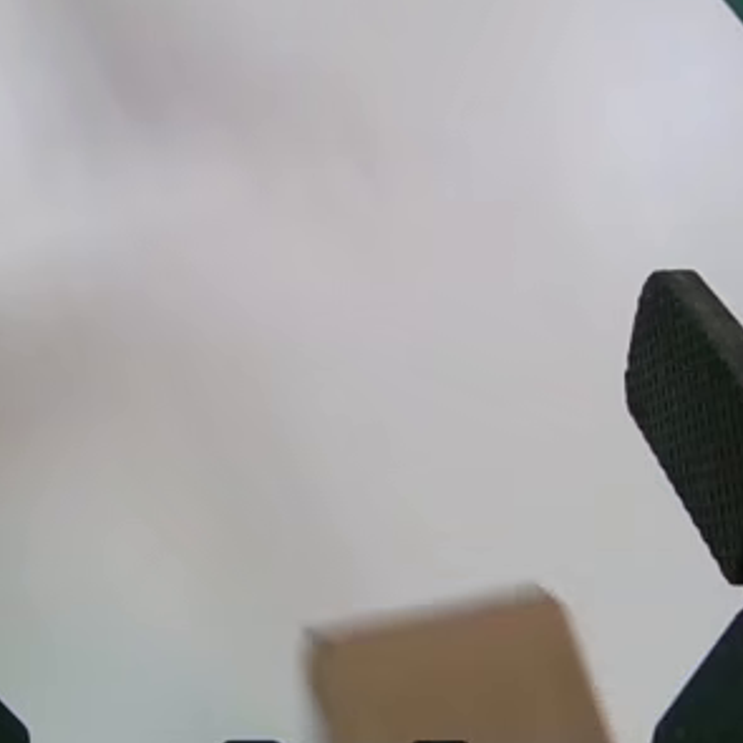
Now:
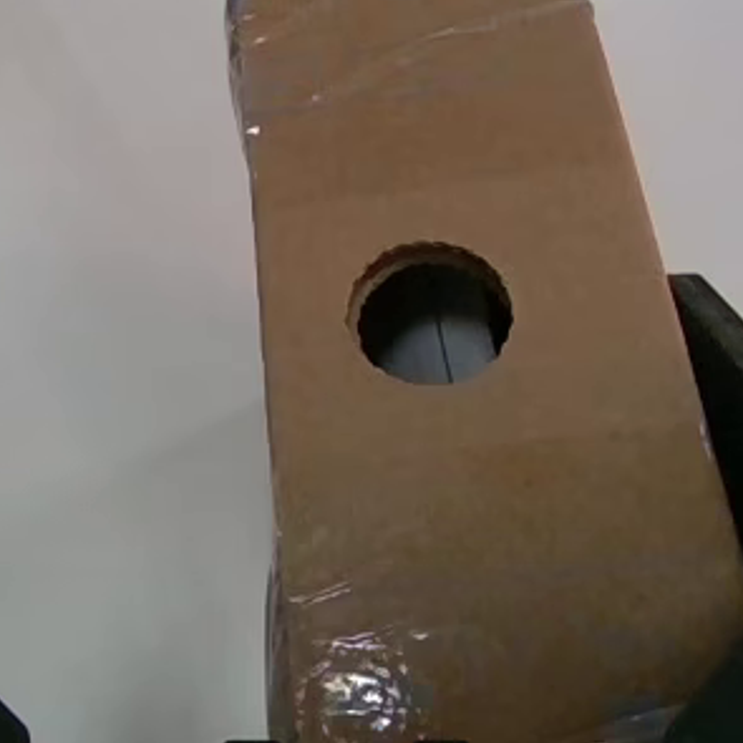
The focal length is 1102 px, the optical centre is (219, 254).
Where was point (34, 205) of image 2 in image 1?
[168, 619]
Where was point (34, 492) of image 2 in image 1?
out of view
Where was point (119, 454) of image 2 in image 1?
out of view
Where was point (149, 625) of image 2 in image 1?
out of view
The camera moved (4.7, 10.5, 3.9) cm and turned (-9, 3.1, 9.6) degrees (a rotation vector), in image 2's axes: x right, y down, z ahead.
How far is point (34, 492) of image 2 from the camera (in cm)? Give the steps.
Match in image 1: out of view, so can't triangulate
Depth: about 39.3 cm
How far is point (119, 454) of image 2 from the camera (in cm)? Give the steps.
Match in image 1: out of view, so can't triangulate
Depth: about 39.4 cm
